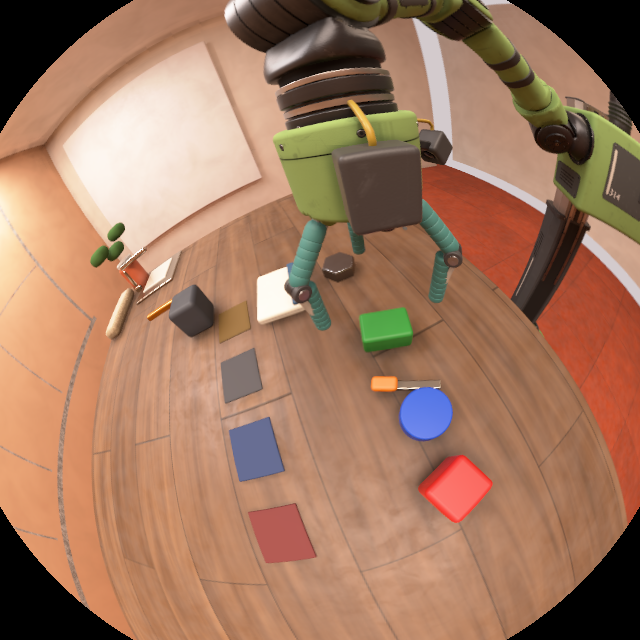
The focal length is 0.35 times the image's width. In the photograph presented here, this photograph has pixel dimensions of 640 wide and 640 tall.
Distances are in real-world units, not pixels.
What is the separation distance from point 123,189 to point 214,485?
3138 mm

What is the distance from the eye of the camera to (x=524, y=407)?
8.38 inches

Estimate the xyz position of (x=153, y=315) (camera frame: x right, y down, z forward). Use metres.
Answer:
(-0.431, -0.012, 0.466)

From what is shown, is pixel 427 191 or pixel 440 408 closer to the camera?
pixel 440 408

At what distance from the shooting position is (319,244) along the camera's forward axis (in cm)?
13.0

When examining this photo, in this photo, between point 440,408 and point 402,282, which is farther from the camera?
point 402,282

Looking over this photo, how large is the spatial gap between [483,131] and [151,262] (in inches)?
213.69

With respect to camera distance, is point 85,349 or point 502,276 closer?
point 502,276

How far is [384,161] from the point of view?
0.063 meters

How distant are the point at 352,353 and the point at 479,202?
275.5cm

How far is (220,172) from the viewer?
202.7 centimetres

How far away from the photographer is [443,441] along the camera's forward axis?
23.4cm

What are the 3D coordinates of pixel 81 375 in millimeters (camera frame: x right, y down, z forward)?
(-2240, 521, 1181)

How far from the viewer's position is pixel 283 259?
561 mm

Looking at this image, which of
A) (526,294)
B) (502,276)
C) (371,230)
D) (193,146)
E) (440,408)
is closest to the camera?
(371,230)

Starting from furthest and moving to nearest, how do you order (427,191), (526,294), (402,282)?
(427,191) → (526,294) → (402,282)

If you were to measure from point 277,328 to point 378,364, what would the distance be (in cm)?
20.3

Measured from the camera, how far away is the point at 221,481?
267 mm

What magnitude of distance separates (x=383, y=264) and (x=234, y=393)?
391mm

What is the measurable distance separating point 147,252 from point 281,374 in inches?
127.95

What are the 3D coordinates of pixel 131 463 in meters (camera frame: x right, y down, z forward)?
(-0.431, 0.328, 0.303)

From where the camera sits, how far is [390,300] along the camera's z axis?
395 millimetres

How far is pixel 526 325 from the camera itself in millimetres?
281
